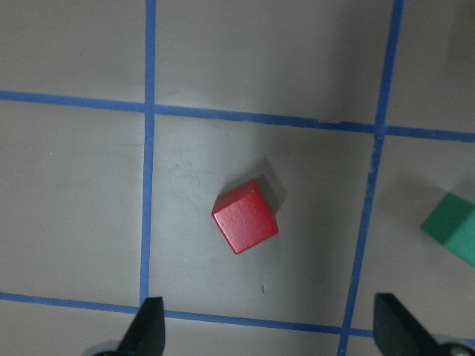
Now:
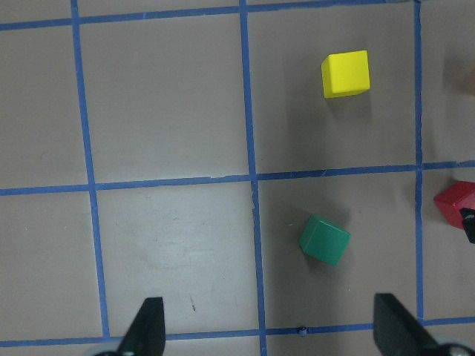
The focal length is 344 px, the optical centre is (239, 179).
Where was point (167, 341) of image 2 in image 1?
[218, 323]
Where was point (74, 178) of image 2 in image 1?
[126, 92]
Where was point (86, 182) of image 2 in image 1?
[142, 100]
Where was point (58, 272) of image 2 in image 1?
[89, 218]
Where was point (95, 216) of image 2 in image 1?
[149, 151]
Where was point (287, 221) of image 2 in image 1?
[412, 196]
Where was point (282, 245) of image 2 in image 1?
[397, 228]
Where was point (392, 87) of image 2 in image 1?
out of view
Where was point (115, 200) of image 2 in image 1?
[180, 132]
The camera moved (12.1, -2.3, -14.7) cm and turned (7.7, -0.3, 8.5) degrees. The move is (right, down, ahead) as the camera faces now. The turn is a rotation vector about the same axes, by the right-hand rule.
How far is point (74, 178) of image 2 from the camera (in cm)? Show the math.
Match in image 1: (126, 92)
Lens distortion: small
Without the rotation = (126, 92) rotated by (-7.7, 0.3, -8.5) degrees = (122, 157)
Shift in x = 122 - 74 = 48 px
Pixels from centre = 122 - 239 = -117 px
Depth = (focal length * move right - pixels from centre * move ahead) / shift = (344 * 12.1 - (-117) * (-14.7)) / 48 = (4162.4 - 1719.9) / 48 = 2442.5 / 48 = 50.9 cm
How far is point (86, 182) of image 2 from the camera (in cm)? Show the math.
Match in image 1: (142, 100)
Lens distortion: small
Without the rotation = (142, 100) rotated by (-7.7, 0.3, -8.5) degrees = (139, 162)
Shift in x = 139 - 86 = 53 px
Pixels from centre = 139 - 239 = -100 px
Depth = (focal length * move right - pixels from centre * move ahead) / shift = (344 * 12.1 - (-100) * (-14.7)) / 53 = (4162.4 - 1470) / 53 = 2692.4 / 53 = 50.8 cm
